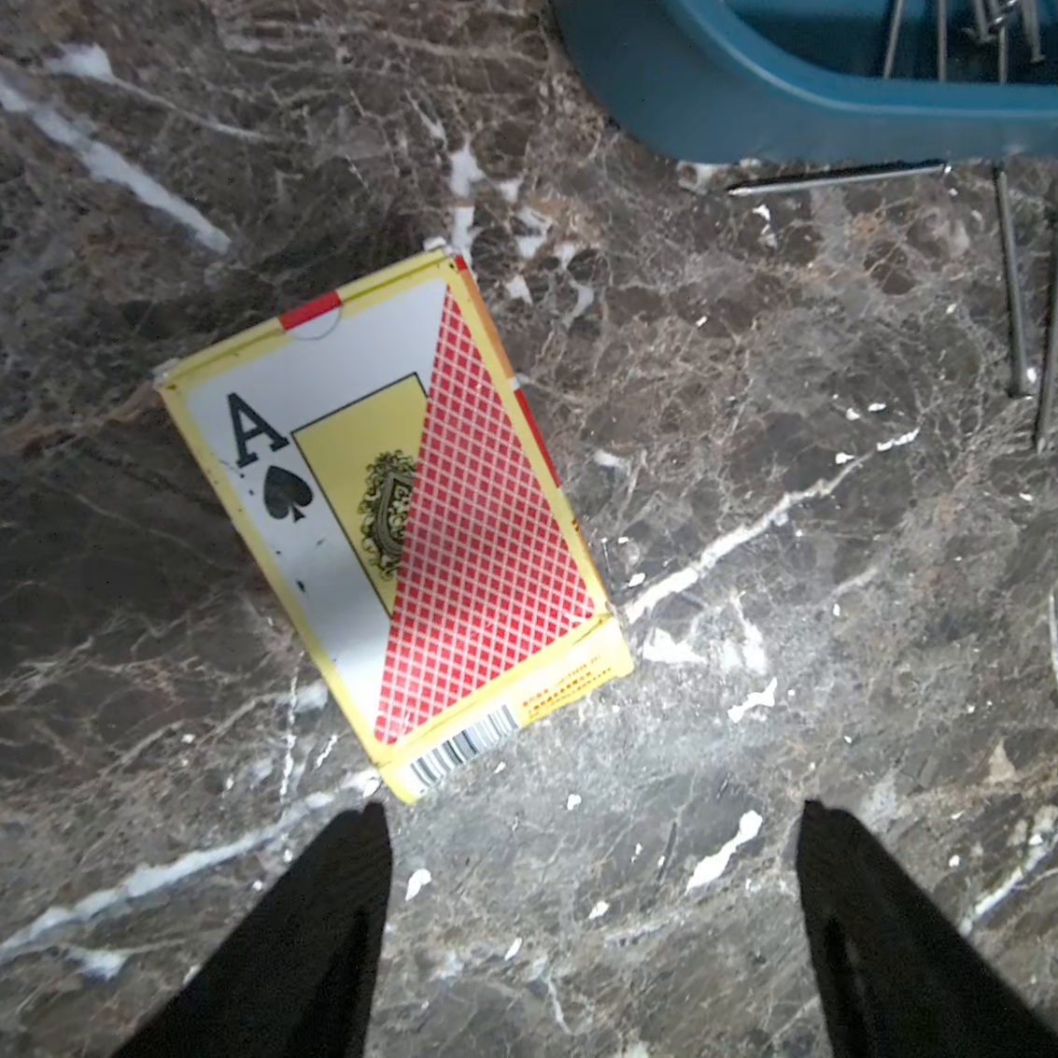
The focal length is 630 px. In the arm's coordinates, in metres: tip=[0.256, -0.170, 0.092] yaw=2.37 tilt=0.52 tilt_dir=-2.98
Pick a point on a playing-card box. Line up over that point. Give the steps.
Playing-card box: at (354, 417)
Where the gripper would land: (518, 691)
Error right in the picture: about -0.035 m
Error up in the picture: about 0.061 m
Picture right, in the arm's axes = (cos(yaw), sin(yaw)) = (cos(2.37), sin(2.37)) = (-0.717, 0.697)
Picture up, in the arm's axes = (-sin(yaw), cos(yaw)) = (-0.697, -0.717)
Move = error right * picture right + error up * picture up = -0.035 * (-0.717, 0.697) + 0.061 * (-0.697, -0.717) = (-0.017, -0.068) m
Goal = tip + move = (0.256, -0.170) + (-0.017, -0.068) = (0.239, -0.238) m
Distance to move = sqrt((-0.017)^2 + (-0.068)^2) = 0.070 m
Lined up already (within 0.02 m)? 0.070 >= 0.02, so no
